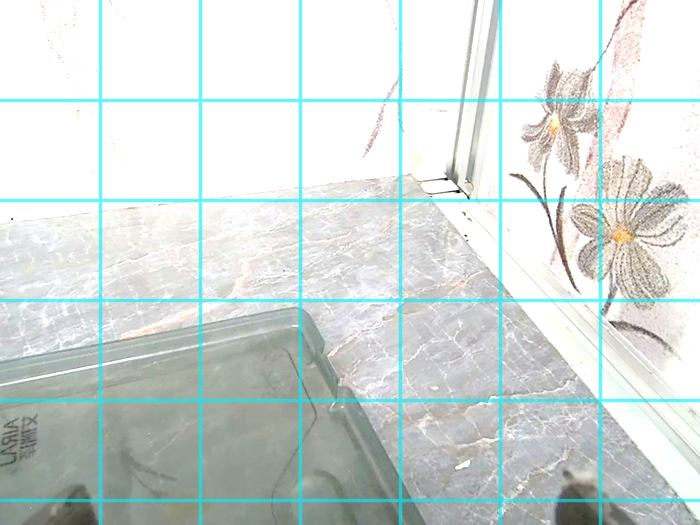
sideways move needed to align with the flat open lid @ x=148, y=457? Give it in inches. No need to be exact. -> left 3 inches
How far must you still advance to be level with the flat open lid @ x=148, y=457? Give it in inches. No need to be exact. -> approx. 4 inches
